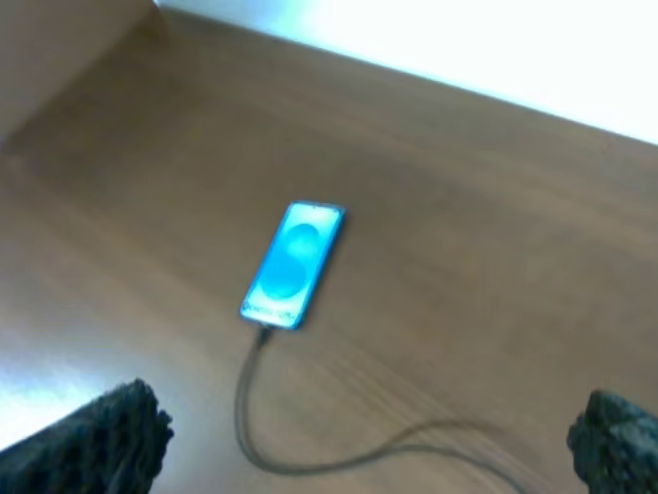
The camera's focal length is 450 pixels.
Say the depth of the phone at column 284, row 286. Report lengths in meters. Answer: 0.511
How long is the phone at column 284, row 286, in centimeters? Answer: 16.2
